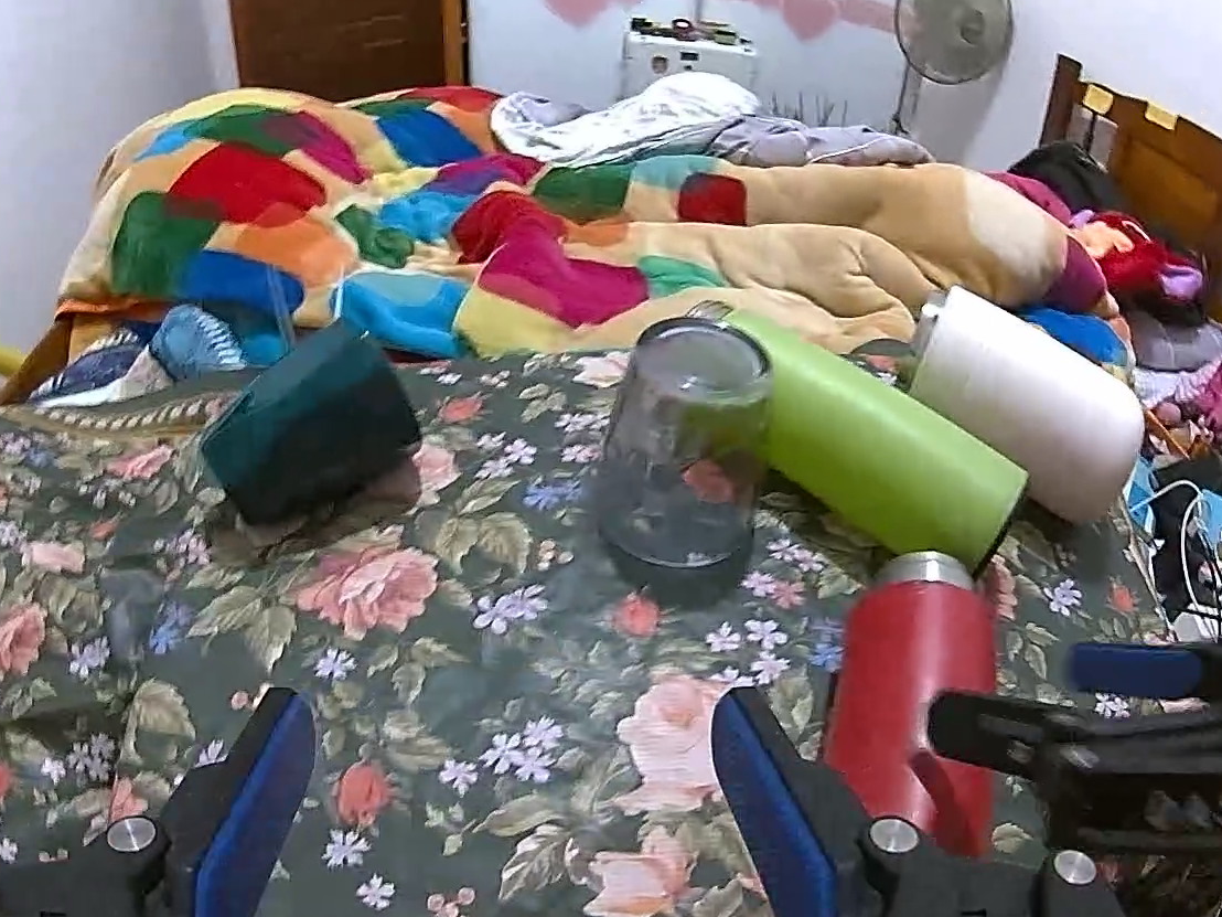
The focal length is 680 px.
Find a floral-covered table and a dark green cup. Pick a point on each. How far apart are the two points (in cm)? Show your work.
Floral-covered table: pixel (404, 696), depth ≈ 24.5 cm
Dark green cup: pixel (315, 437), depth ≈ 27.4 cm
Offset in the image plane ≈ 10.9 cm
Depth offset = 27.4 - 24.5 = 2.9 cm
Straight-line distance = sqrt(offset in the image plane^2 + depth offset^2) = sqrt(10.9^2 + 2.9^2) = 11.3 cm
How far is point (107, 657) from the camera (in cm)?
29.5
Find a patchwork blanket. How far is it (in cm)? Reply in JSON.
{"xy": [514, 222], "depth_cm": 62.0}
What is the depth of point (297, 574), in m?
0.285
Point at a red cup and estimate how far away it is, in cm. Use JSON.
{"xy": [911, 696], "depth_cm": 17.6}
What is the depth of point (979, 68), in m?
1.193
